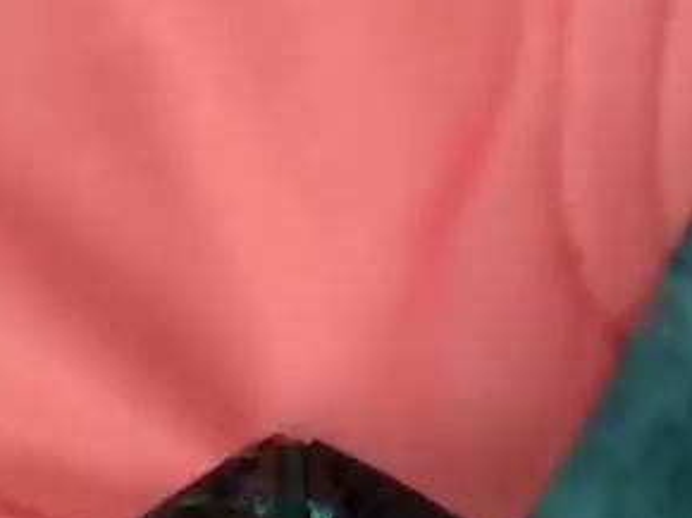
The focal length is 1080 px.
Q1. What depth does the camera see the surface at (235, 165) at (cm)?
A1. about 11.5 cm

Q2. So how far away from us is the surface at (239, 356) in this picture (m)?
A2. about 0.123 m

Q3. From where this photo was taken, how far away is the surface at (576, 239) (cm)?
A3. about 11.1 cm

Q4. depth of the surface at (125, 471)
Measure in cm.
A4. about 12.6 cm

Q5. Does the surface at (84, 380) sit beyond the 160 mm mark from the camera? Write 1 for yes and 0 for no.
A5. 0

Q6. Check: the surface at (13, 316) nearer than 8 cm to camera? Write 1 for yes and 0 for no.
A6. 0

